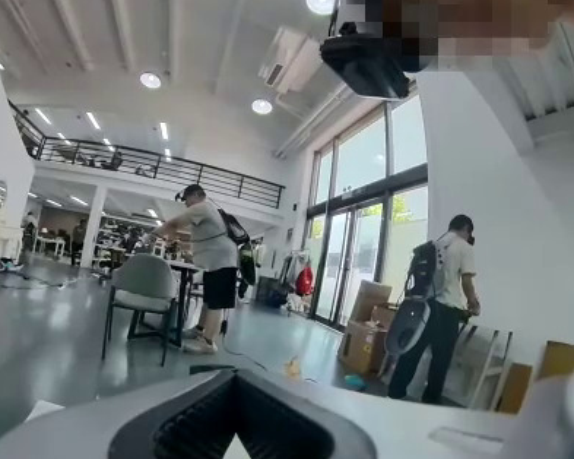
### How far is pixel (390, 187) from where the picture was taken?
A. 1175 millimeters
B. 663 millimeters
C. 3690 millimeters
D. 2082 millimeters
C.

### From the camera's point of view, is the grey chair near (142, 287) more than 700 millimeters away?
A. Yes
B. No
A.

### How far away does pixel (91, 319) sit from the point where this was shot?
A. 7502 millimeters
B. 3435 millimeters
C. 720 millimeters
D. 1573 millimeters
D.

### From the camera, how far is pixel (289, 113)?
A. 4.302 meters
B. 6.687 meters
B.

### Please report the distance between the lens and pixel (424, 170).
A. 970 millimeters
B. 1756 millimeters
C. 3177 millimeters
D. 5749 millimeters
C.

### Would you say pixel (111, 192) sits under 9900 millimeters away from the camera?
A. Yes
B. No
A.

